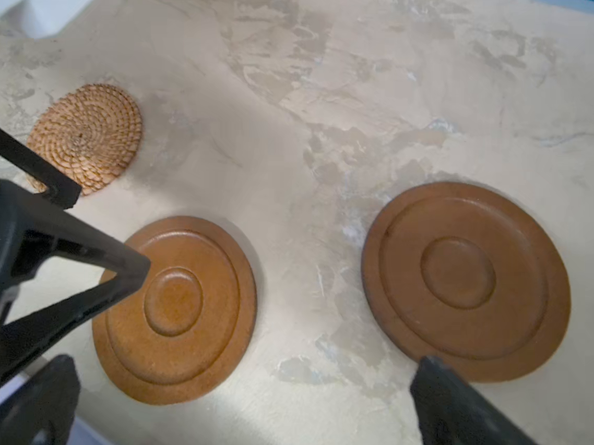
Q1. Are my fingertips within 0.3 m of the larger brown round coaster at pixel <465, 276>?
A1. yes

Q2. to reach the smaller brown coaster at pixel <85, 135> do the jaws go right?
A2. no

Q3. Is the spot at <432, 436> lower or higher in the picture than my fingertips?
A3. The spot at <432, 436> is lower in the picture.

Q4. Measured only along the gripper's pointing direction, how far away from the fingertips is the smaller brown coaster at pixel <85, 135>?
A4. 228 mm in the pointing direction.

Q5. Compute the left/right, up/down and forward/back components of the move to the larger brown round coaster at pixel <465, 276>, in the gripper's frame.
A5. Move the gripper 133 mm to the right, 55 mm down and 100 mm forward.

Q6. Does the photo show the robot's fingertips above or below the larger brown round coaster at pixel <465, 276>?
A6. The robot's fingertips appear below the larger brown round coaster at pixel <465, 276> in the photo.

